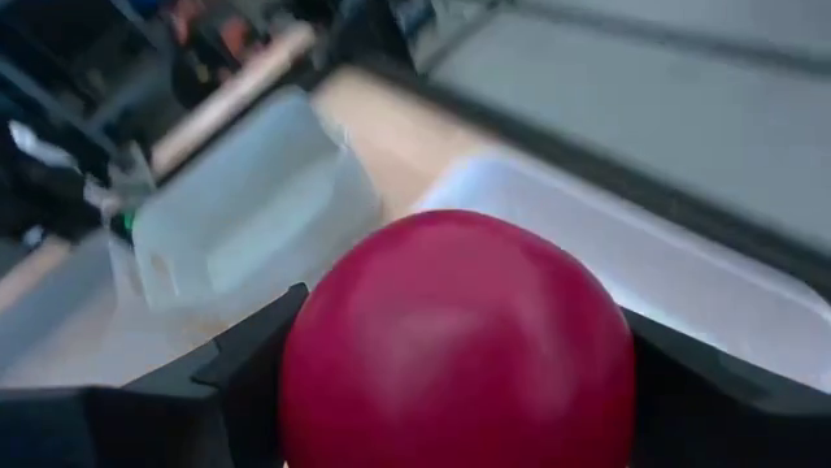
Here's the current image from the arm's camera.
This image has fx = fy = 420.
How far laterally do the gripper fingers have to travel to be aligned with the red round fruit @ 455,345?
left by 0.2 inches
